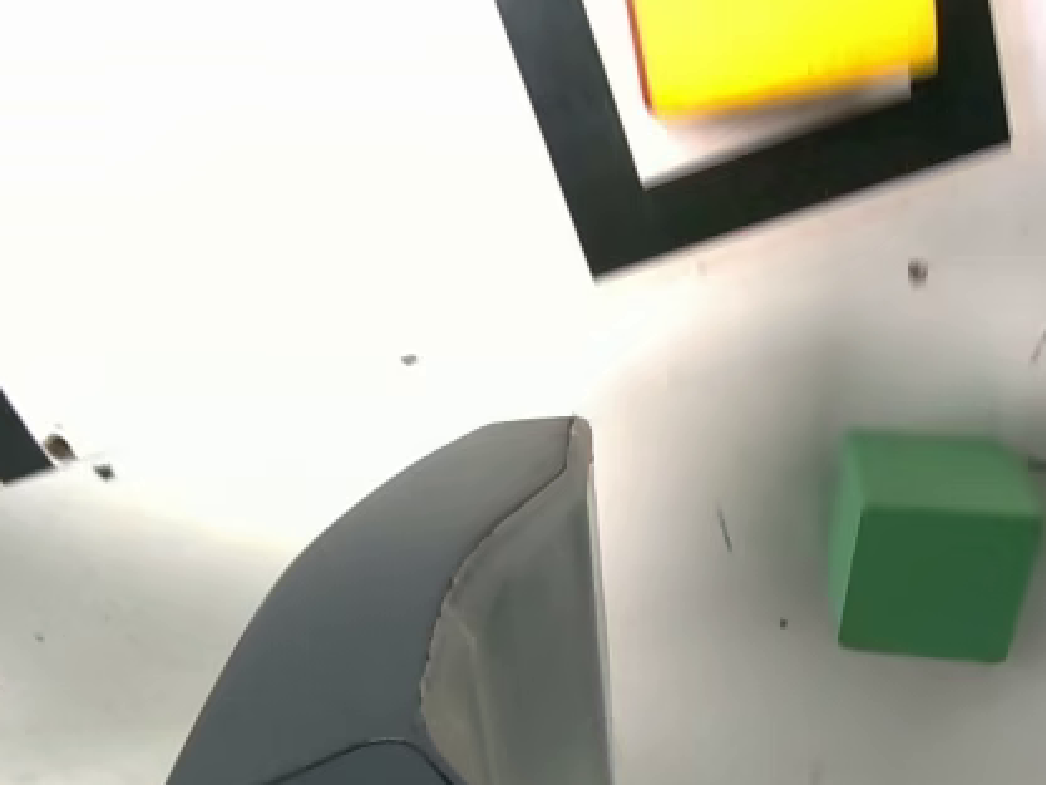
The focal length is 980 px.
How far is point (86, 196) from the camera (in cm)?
24.3
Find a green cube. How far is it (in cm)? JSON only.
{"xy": [934, 540], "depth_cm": 21.4}
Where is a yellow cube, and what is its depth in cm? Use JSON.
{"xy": [778, 8], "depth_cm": 16.9}
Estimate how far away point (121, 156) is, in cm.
23.7
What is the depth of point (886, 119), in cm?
21.2
